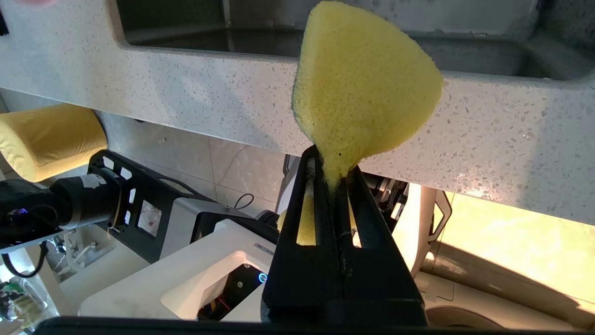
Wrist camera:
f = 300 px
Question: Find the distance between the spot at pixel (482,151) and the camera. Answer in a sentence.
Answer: The spot at pixel (482,151) lies at roughly 24.2 centimeters from the camera.

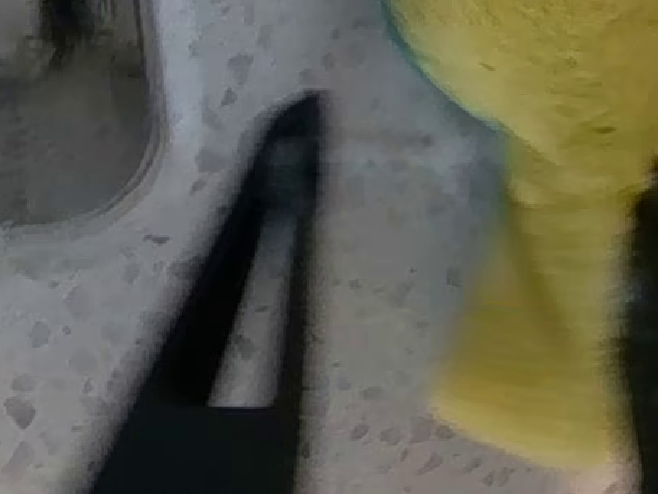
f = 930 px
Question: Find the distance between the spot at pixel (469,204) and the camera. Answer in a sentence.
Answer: The spot at pixel (469,204) lies at roughly 13.8 centimeters from the camera.

